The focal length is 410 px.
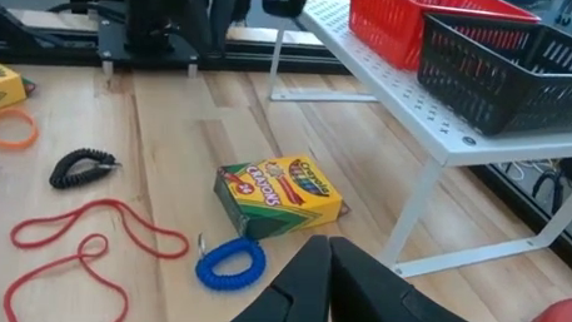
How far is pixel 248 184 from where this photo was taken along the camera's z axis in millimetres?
361

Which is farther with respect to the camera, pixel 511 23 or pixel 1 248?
pixel 511 23

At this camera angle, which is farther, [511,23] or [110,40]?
[110,40]

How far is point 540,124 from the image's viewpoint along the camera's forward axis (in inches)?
10.90

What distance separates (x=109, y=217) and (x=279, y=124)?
0.241 m

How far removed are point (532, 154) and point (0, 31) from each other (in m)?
0.563

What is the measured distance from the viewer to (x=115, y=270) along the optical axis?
298mm

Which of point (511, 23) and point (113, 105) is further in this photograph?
point (113, 105)

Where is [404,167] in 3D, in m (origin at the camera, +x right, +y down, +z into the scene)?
(0.144, 0.008, 0.486)

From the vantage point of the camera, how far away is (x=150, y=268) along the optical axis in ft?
0.998

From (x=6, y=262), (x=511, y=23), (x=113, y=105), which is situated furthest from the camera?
(x=113, y=105)

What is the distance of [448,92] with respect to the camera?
0.979 feet

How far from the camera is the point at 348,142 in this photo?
507 millimetres

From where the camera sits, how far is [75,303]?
10.64 inches

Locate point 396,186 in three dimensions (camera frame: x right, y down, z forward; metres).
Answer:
(0.124, 0.029, 0.452)

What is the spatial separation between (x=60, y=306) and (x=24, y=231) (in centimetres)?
7.9

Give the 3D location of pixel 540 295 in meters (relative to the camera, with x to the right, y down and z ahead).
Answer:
(0.233, 0.123, 0.356)

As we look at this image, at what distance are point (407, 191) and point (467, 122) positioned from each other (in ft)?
0.564

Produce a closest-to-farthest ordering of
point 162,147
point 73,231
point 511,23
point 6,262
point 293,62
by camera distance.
point 6,262 < point 73,231 < point 511,23 < point 162,147 < point 293,62

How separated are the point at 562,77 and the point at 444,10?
10.8cm

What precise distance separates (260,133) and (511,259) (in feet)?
0.982

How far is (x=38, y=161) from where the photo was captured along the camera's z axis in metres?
0.376

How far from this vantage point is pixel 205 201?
37.5 centimetres
